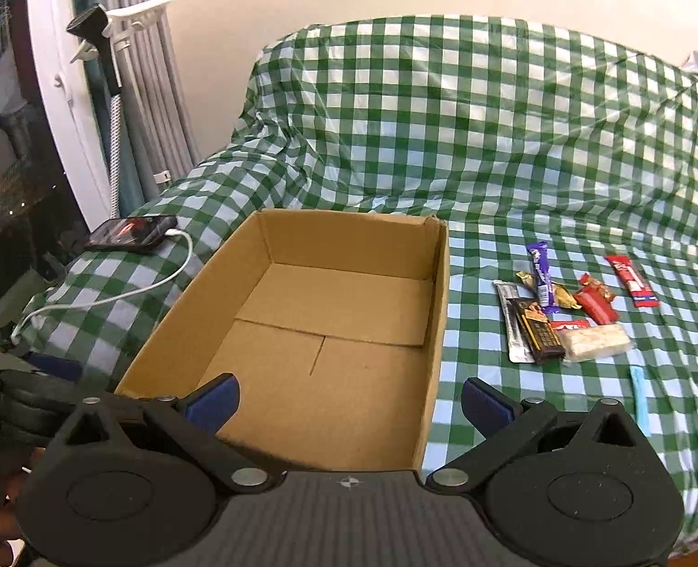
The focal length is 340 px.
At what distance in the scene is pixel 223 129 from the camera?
3.118 ft

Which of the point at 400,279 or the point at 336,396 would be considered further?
the point at 400,279

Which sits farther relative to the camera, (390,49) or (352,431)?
(390,49)

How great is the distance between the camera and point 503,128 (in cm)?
56.8

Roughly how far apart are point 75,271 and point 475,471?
492 millimetres

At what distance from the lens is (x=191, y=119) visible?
0.944 meters

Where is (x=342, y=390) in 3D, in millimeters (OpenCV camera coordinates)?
(-7, 115, 355)

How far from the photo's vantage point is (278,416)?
33.3cm

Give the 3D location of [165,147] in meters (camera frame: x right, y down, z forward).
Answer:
(-0.550, -0.413, 0.862)

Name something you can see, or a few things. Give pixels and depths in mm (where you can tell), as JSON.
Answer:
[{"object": "purple bar", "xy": [540, 271], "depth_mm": 443}, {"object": "red bar", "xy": [633, 281], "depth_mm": 441}, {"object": "thin light-blue strip", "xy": [638, 398]}, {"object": "white packet", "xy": [595, 341], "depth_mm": 357}, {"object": "dark bar", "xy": [538, 332], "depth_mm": 389}]

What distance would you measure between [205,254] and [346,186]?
0.358 metres

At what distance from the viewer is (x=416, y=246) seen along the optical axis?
451 mm

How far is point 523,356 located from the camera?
0.386 metres

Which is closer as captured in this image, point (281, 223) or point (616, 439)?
point (616, 439)

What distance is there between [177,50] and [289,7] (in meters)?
0.406

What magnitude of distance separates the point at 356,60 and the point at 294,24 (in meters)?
0.278

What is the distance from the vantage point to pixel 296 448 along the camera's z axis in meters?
0.303

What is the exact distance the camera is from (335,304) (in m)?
0.462
